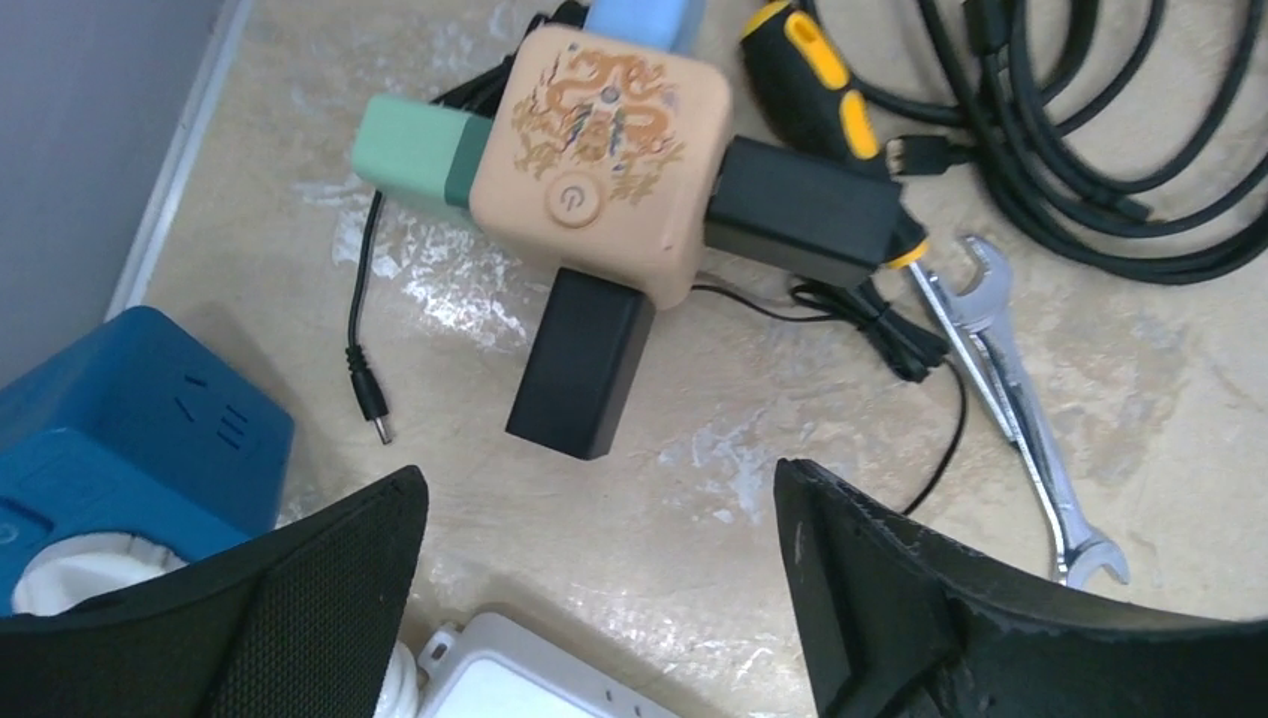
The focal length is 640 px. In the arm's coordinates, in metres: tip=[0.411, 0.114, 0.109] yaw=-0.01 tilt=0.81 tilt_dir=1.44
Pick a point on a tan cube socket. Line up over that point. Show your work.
Tan cube socket: pixel (609, 138)
Going straight down, the gripper lands at: (600, 450)
Gap right in the picture ≈ 0.000 m
Gap up in the picture ≈ 0.078 m
Picture right, in the arm's axes = (cos(yaw), sin(yaw)) = (cos(-0.01), sin(-0.01)) = (1.000, -0.010)
Picture up, in the arm's axes = (-sin(yaw), cos(yaw)) = (0.010, 1.000)
Move = gap right × picture right + gap up × picture up = 0.000 × (1.000, -0.010) + 0.078 × (0.010, 1.000) = (0.001, 0.078) m
New position = tip + move = (0.411, 0.114) + (0.001, 0.078) = (0.412, 0.192) m
Distance to move = √(0.001² + 0.078²) = 0.078 m
Already lined up (within 0.02 m)? 0.078 ≥ 0.02, so no
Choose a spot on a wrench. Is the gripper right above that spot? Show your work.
Wrench: pixel (975, 307)
Going straight down, the gripper lands at: (600, 450)
Gap right in the picture ≈ 0.152 m
Gap up in the picture ≈ 0.044 m
Picture right, in the arm's axes = (cos(yaw), sin(yaw)) = (cos(-0.01), sin(-0.01)) = (1.000, -0.010)
Picture up, in the arm's axes = (-sin(yaw), cos(yaw)) = (0.010, 1.000)
Move = gap right × picture right + gap up × picture up = 0.152 × (1.000, -0.010) + 0.044 × (0.010, 1.000) = (0.152, 0.042) m
New position = tip + move = (0.411, 0.114) + (0.152, 0.042) = (0.563, 0.156) m
Distance to move = √(0.152² + 0.042²) = 0.158 m
Lined up (within 0.02 m)? 0.158 ≥ 0.02, so no
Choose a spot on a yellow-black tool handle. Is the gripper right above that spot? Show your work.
Yellow-black tool handle: pixel (812, 103)
Going straight down, the gripper lands at: (600, 450)
Gap right in the picture ≈ 0.073 m
Gap up in the picture ≈ 0.109 m
Picture right, in the arm's axes = (cos(yaw), sin(yaw)) = (cos(-0.01), sin(-0.01)) = (1.000, -0.010)
Picture up, in the arm's axes = (-sin(yaw), cos(yaw)) = (0.010, 1.000)
Move = gap right × picture right + gap up × picture up = 0.073 × (1.000, -0.010) + 0.109 × (0.010, 1.000) = (0.074, 0.108) m
New position = tip + move = (0.411, 0.114) + (0.074, 0.108) = (0.485, 0.222) m
Distance to move = √(0.074² + 0.108²) = 0.131 m
Lined up (within 0.02 m)? 0.131 ≥ 0.02, so no
